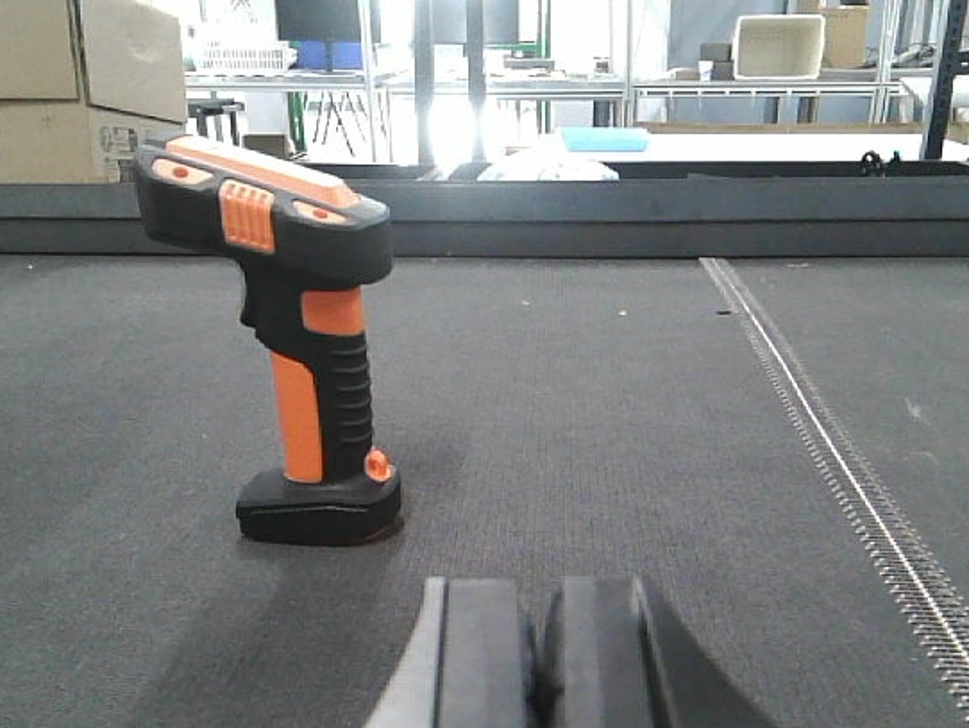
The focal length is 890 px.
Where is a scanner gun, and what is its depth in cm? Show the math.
Location: (295, 342)
Opposite edges: (244, 149), (369, 541)
Span in pixels = sqrt((369 - 244)**2 + (541 - 149)**2) = 411 px
Real span ~ 18.9 cm
Distance = focal length * real span / span in pixels = 890 * 18.9 / 411 = 40.9 cm
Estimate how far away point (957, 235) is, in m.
0.961
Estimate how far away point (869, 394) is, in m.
0.610
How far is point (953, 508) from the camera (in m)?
0.465
